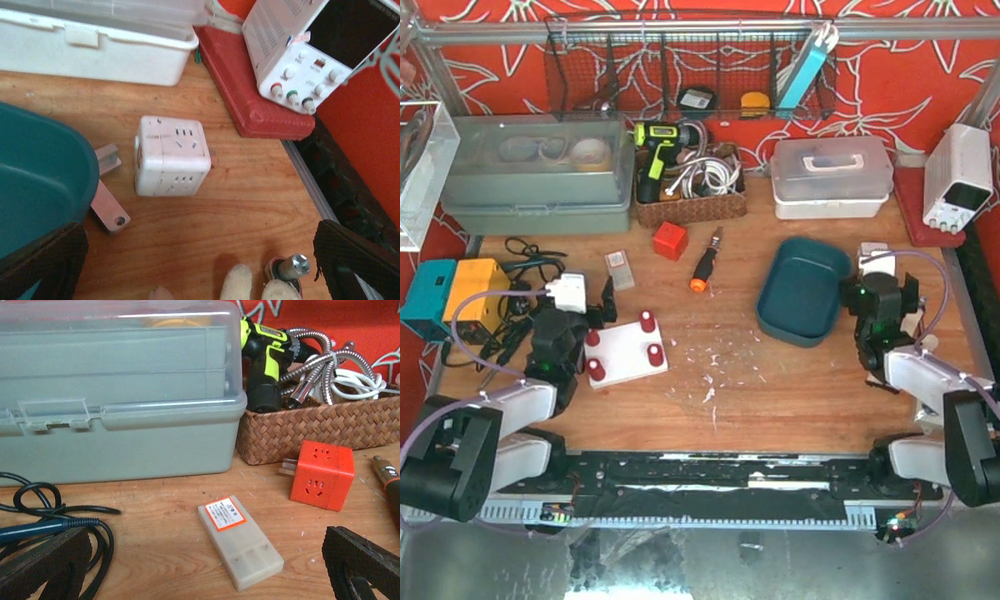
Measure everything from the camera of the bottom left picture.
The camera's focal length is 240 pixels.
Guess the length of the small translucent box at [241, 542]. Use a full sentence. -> The physical length of the small translucent box at [241, 542] comes to roughly 3.8 inches.
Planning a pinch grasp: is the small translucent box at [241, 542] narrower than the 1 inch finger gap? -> no
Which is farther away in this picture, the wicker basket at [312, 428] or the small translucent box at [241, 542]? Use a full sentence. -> Given the wicker basket at [312, 428] and the small translucent box at [241, 542], the farther one from the lens is the wicker basket.
